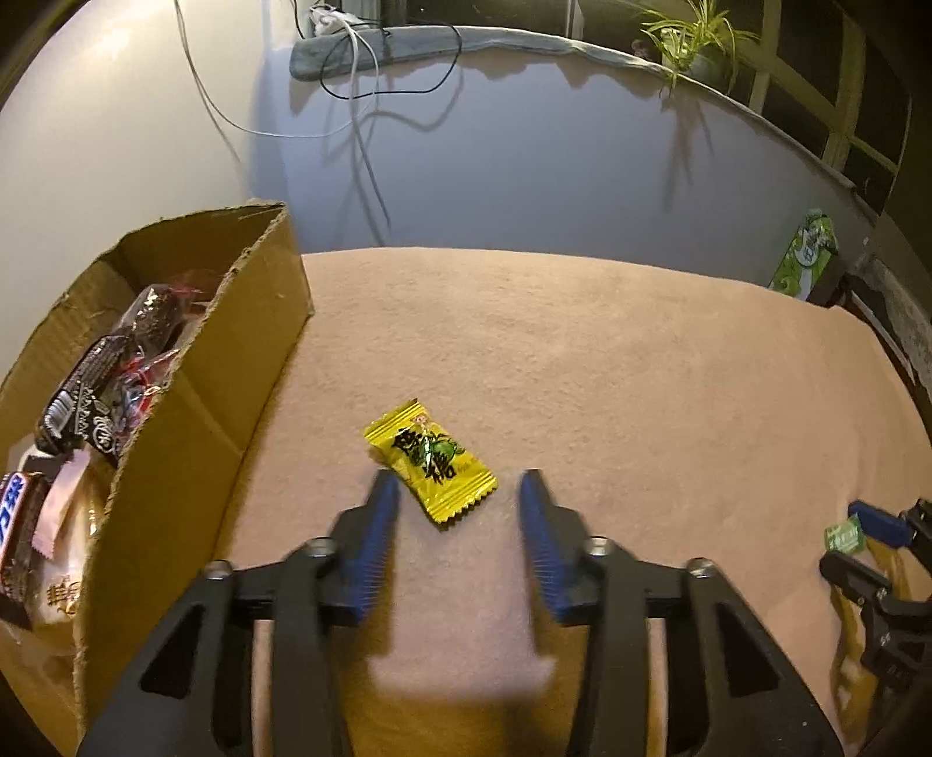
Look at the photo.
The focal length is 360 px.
<question>distance from camera to the cardboard box in centimetres?</question>
<answer>16.5 centimeters</answer>
<question>The yellow candy: how wide in centimetres?</question>
<answer>2.3 centimeters</answer>
<question>Depth reading at the yellow candy in centimetres?</question>
<answer>12.2 centimeters</answer>
